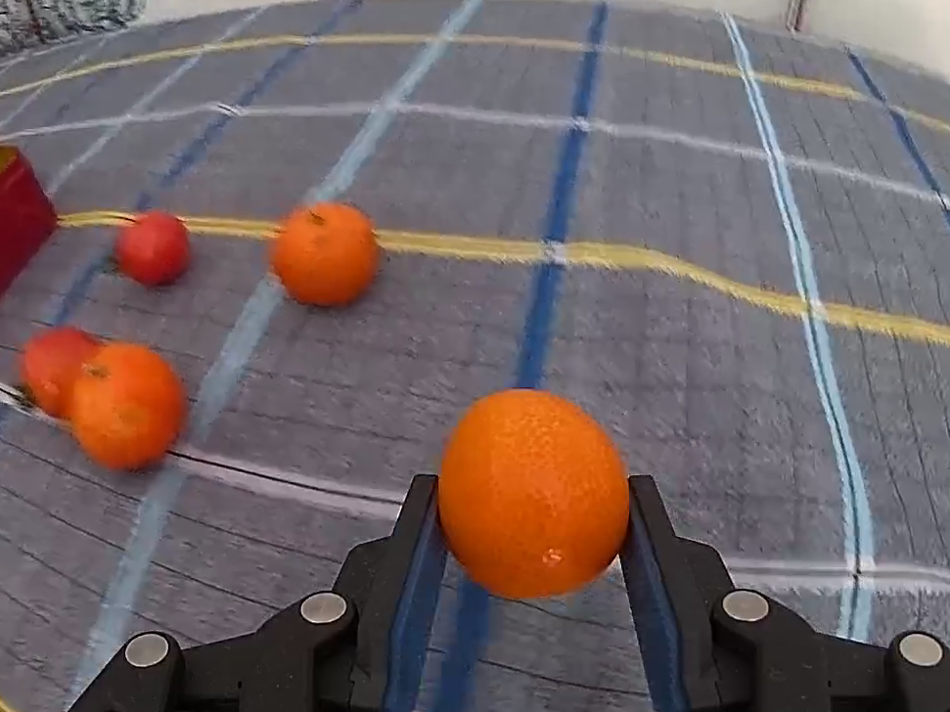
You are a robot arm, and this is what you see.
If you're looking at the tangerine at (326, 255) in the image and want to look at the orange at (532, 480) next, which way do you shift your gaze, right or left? Right.
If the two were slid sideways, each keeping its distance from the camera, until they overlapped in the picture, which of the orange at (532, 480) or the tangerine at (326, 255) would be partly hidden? The tangerine.
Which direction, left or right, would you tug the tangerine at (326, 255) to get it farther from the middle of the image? Left.
